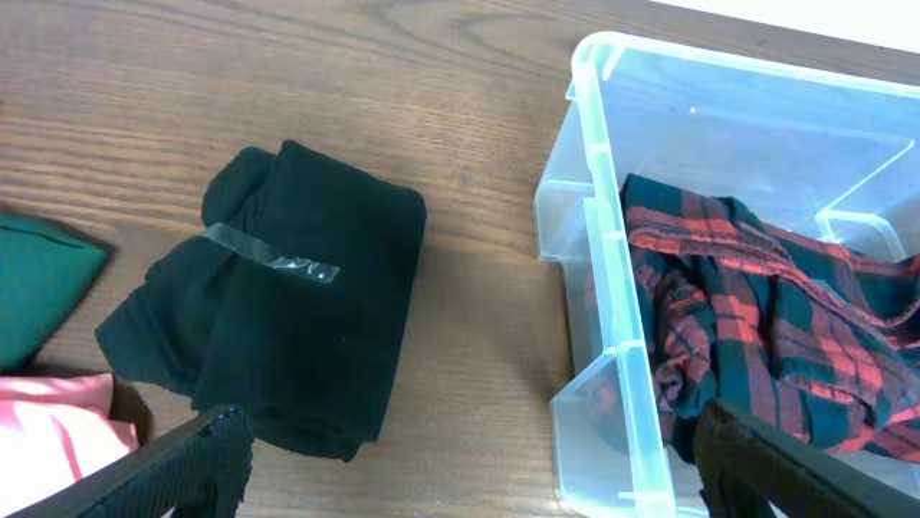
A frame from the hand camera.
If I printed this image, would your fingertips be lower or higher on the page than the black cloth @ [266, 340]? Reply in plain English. In the image, the fingertips appear lower than the black cloth @ [266, 340].
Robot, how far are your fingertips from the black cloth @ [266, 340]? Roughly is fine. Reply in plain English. 180 mm from the fingertips.
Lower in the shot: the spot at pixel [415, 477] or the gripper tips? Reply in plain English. The spot at pixel [415, 477] is lower in the shot.
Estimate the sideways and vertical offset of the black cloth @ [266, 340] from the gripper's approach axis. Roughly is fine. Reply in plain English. You'd move 103 mm left and 73 mm down.
